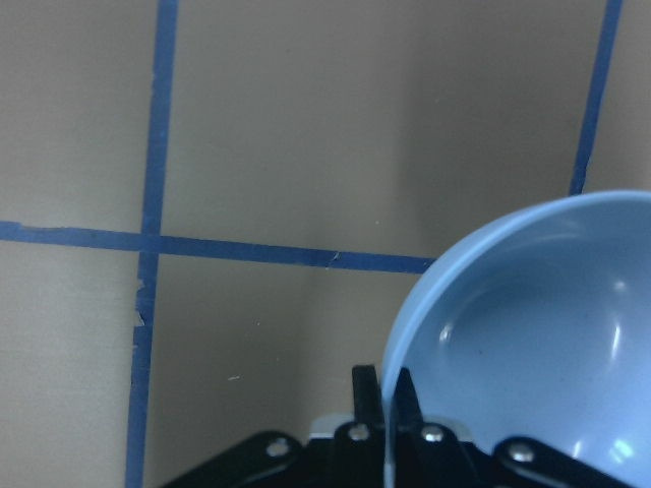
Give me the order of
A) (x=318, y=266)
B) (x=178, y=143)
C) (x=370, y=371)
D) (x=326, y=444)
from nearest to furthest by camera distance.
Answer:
(x=326, y=444) < (x=370, y=371) < (x=178, y=143) < (x=318, y=266)

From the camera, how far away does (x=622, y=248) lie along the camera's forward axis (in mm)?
167

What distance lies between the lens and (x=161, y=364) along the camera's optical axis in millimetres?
262

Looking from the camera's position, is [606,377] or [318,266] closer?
[606,377]

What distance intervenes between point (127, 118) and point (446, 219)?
0.593 feet

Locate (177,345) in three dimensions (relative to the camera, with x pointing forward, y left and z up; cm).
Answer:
(26.2, 8.4, -5.5)

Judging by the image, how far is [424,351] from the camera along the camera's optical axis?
0.178 metres

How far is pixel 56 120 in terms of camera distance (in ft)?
0.775

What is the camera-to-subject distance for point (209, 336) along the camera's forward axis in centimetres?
26.4

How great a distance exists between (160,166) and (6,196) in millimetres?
77

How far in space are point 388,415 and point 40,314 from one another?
0.669 ft

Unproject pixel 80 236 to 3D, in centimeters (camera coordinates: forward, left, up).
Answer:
(24.6, 12.9, 0.5)

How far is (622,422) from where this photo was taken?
178 millimetres

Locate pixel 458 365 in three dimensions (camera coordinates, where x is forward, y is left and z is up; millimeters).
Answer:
(182, -50, -46)

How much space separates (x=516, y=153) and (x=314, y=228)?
0.125 m

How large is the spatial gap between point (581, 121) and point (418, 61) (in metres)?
0.105

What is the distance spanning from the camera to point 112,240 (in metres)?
0.249

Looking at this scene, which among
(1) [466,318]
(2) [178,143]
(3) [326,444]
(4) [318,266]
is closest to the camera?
(3) [326,444]

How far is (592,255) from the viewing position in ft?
0.560

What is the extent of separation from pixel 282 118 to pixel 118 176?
0.296ft

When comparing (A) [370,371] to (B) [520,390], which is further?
(B) [520,390]

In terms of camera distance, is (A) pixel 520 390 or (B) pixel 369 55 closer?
(A) pixel 520 390

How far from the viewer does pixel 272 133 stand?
0.828ft
